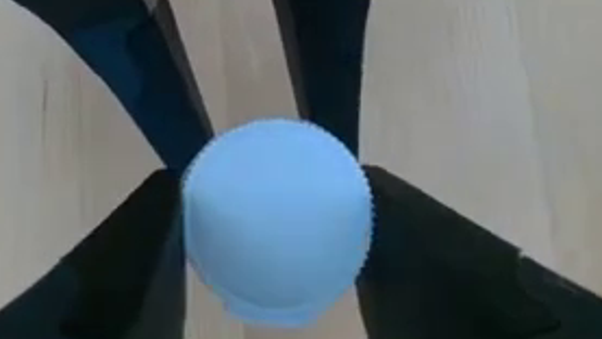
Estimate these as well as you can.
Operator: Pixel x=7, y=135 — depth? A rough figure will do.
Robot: around 215 mm
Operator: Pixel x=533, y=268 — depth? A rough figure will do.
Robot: around 79 mm
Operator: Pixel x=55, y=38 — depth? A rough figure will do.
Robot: around 219 mm
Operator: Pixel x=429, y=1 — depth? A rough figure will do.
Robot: around 225 mm
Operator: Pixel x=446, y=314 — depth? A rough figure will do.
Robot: around 79 mm
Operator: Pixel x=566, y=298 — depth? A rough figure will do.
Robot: around 72 mm
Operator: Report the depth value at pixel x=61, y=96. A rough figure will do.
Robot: around 217 mm
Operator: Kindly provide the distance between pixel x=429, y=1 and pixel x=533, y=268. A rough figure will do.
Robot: around 161 mm
